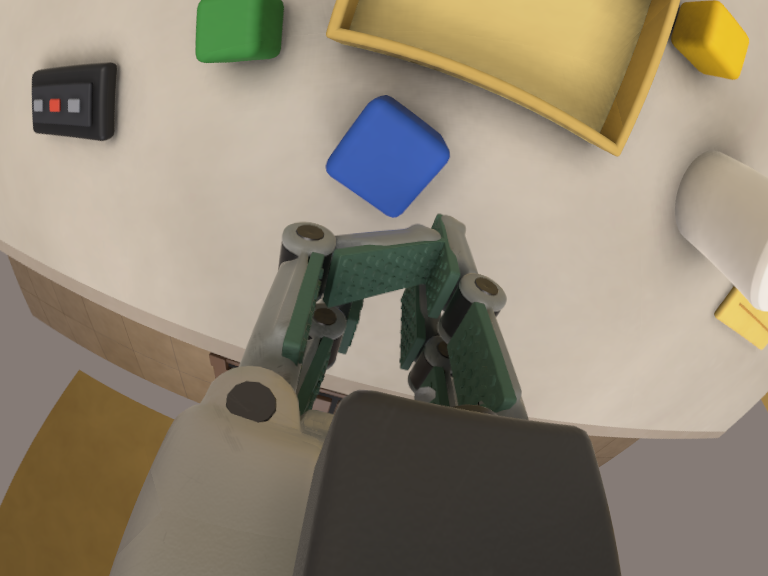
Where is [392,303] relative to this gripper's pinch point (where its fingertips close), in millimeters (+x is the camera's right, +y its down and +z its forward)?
(3, 21, 188)

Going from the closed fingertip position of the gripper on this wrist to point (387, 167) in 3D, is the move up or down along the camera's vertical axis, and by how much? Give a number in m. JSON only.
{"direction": "up", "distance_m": 0.066}

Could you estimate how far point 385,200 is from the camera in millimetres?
199

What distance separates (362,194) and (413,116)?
0.202 feet

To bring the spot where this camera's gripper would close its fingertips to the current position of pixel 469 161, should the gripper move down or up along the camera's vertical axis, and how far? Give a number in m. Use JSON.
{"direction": "up", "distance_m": 0.092}

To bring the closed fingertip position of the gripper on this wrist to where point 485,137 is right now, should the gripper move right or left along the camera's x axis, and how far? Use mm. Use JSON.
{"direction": "right", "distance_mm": 72}

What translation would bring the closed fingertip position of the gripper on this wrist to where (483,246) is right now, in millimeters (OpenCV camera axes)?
(82, -31, 142)

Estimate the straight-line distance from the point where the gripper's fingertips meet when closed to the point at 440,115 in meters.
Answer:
0.150

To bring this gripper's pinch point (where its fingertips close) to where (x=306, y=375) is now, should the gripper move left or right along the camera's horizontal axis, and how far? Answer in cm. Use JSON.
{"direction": "left", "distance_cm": 2.7}

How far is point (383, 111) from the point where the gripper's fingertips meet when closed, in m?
0.099

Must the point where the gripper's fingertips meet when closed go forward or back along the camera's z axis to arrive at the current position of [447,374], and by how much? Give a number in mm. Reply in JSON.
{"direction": "back", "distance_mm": 28}

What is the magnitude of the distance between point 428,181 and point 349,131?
0.057m

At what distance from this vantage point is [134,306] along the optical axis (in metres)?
0.368

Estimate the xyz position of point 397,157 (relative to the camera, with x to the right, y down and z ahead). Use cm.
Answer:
(0.8, -7.6, 18.2)

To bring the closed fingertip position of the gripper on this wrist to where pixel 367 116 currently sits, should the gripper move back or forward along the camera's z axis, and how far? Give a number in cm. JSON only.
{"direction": "forward", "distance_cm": 3.3}

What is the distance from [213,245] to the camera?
29.9 centimetres

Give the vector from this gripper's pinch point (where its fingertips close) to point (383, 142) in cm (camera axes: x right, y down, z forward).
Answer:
(-0.5, -7.9, 4.1)

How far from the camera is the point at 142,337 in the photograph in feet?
6.054

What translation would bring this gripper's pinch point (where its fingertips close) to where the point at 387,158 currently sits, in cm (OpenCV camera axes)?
(-0.3, -7.0, 4.7)

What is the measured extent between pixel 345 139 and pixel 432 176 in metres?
0.057
